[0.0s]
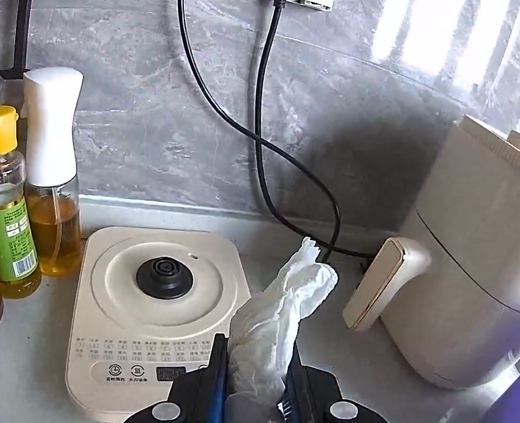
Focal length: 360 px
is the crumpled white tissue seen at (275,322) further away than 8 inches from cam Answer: No
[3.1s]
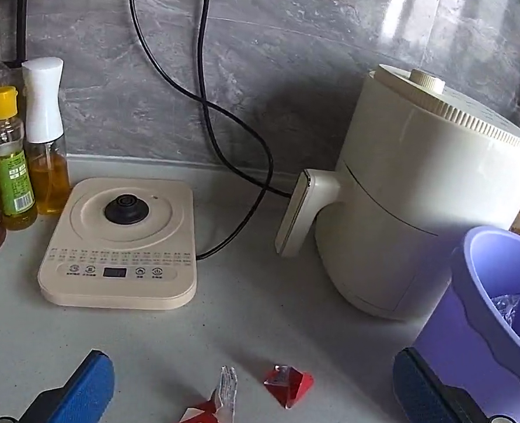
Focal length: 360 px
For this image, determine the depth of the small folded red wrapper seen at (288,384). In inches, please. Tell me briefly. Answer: Its depth is about 11.7 inches.
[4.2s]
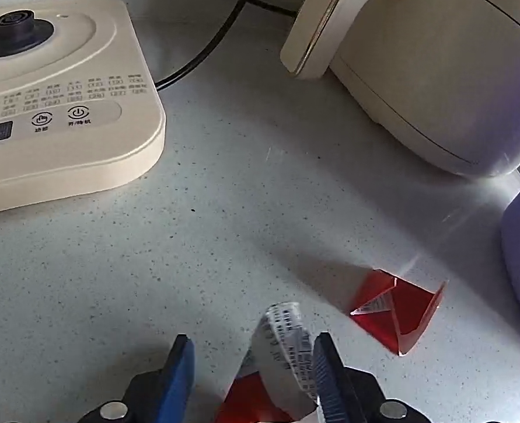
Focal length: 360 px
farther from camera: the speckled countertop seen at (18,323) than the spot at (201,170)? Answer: No
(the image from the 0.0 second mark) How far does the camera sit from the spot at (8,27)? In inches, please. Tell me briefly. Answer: Close to 9.8 inches.
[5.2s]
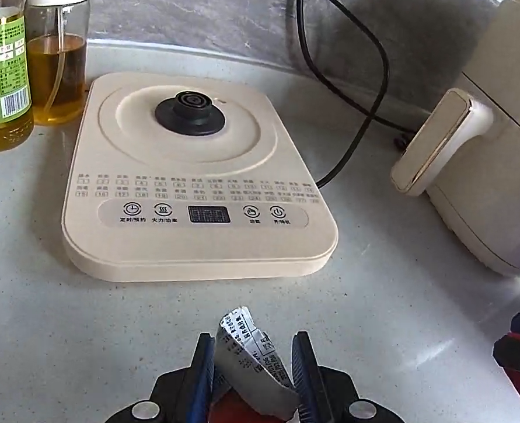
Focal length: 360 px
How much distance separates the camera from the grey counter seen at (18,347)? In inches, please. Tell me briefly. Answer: Approximately 5.5 inches.
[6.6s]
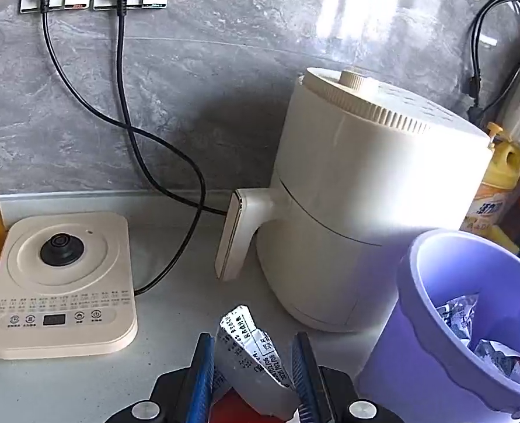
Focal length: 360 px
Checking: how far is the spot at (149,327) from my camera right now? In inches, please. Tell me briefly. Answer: Looks like 13.8 inches.
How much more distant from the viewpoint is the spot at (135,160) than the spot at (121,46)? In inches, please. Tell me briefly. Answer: Depth difference is 3.8 inches.
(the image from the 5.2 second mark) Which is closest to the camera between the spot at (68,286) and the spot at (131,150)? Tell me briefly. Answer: Should be the spot at (68,286).
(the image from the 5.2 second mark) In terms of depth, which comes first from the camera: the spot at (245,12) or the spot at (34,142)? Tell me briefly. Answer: The spot at (34,142), it seems.
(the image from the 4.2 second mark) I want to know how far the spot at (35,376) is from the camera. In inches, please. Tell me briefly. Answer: Around 3.9 inches.
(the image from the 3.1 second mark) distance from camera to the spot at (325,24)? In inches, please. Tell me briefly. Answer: It's about 16.5 inches away.
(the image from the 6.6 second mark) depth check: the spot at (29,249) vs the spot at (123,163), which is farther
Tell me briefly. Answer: The spot at (123,163) is the more distant one.
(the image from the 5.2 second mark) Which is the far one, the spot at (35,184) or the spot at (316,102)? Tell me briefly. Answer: It's the spot at (316,102).
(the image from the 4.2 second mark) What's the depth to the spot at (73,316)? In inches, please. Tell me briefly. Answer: I'd say 4.6 inches.
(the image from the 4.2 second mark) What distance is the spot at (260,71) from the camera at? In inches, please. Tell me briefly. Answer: 10.7 inches, roughly.
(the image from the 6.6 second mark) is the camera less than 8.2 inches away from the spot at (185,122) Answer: No
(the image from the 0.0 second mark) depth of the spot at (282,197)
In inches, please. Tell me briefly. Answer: I'd say 17.0 inches.
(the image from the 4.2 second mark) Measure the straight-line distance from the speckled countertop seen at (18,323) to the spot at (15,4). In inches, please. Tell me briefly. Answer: Approximately 10.9 inches.
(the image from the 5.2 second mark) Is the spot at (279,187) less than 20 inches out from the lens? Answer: Yes
